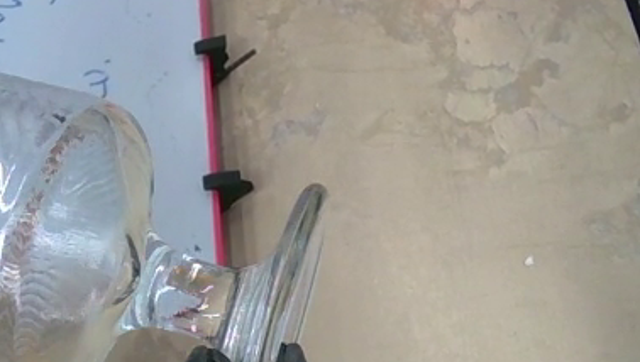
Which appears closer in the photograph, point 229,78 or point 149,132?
point 149,132

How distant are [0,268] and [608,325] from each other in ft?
1.211

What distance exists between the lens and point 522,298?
1.465 feet

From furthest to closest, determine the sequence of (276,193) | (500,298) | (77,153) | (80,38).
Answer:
(80,38)
(276,193)
(500,298)
(77,153)

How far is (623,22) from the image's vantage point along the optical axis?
49.1 cm

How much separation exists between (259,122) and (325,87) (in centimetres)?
7.1

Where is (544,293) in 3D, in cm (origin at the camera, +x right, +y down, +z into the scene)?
(13.5, 6.8, 44.0)

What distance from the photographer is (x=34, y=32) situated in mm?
649

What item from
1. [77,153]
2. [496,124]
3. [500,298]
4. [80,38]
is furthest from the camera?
[80,38]

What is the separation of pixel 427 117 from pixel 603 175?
0.141 metres

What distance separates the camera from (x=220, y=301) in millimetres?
139

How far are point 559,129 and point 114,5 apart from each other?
0.428 m

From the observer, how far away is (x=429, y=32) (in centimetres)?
58.3

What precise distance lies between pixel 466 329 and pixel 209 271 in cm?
34.4

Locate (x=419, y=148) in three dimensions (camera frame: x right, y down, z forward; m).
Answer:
(0.072, -0.023, 0.540)

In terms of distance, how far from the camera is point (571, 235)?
44.7 centimetres

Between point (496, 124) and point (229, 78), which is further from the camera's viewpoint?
point (229, 78)

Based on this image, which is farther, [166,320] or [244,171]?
[244,171]

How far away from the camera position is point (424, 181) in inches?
20.67

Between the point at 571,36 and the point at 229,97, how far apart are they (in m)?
0.315

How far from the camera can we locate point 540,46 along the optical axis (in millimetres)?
519

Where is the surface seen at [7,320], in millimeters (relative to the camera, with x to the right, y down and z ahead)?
(-54, 24, 122)

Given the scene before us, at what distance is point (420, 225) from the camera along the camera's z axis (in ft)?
1.673
